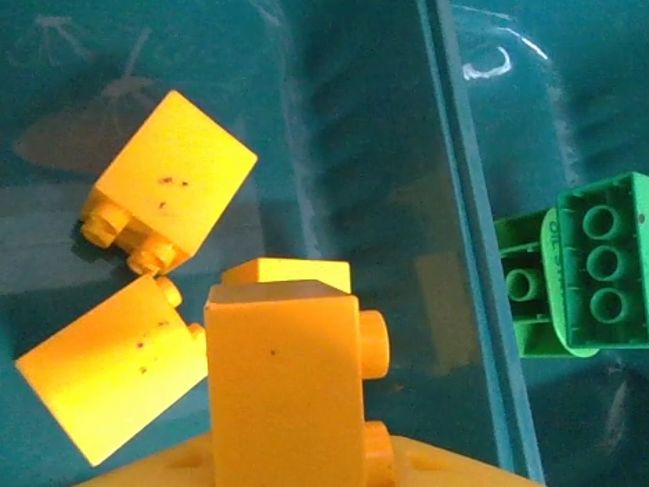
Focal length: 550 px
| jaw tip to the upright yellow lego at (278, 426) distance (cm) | 3.1 |
